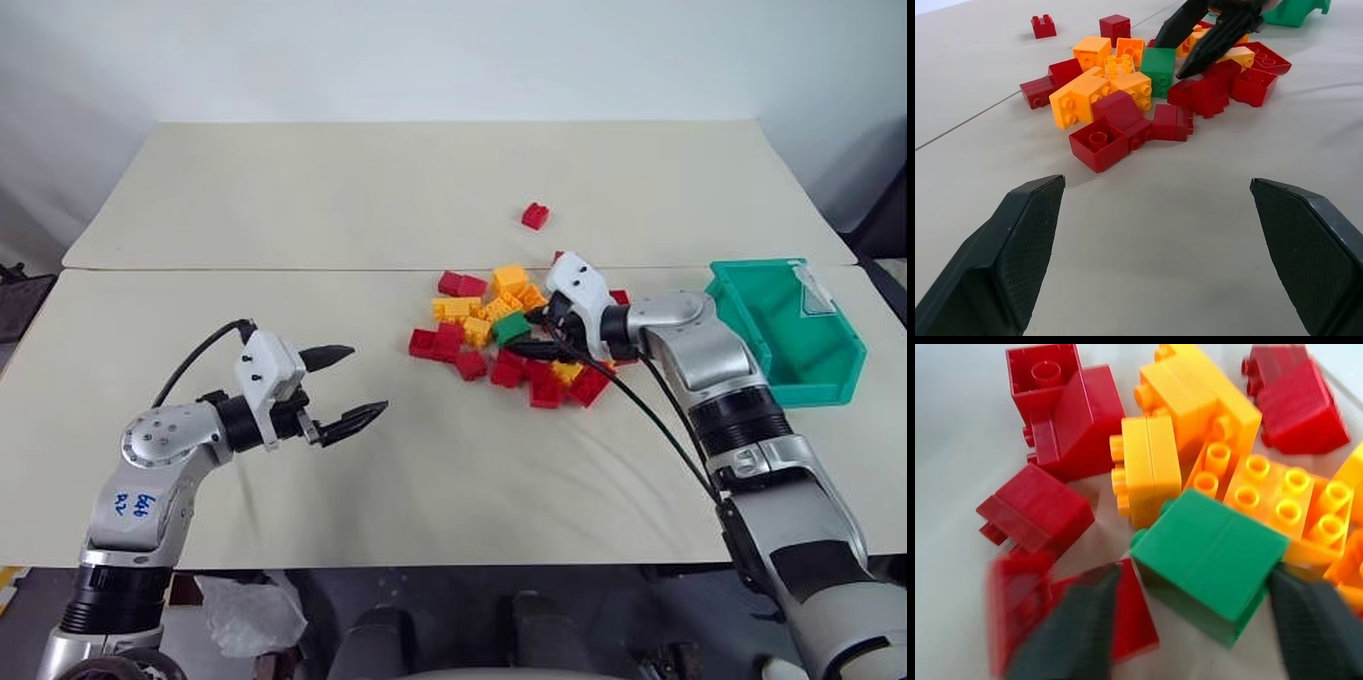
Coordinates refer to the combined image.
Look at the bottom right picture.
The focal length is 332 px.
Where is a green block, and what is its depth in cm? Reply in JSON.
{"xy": [1211, 562], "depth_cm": 9.2}
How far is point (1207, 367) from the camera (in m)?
0.13
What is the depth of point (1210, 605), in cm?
8.6
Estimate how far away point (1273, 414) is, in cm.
14.4
